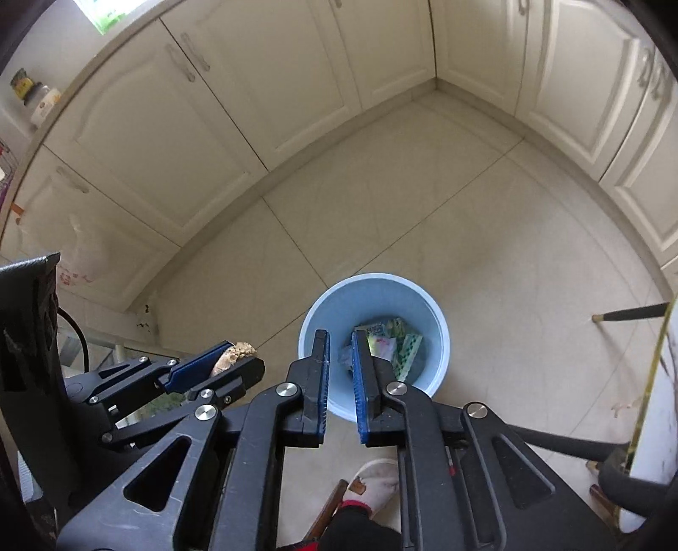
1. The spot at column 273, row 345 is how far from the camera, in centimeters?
Approx. 63.5 cm
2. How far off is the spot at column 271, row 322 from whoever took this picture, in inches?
Approx. 26.1 in
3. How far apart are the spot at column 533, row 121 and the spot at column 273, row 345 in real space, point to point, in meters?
Approx. 1.074 m
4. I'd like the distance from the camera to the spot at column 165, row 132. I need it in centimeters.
Approx. 50.1 cm
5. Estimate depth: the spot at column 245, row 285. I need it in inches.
Approx. 28.6 in
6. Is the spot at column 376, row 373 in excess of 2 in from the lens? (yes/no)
Yes
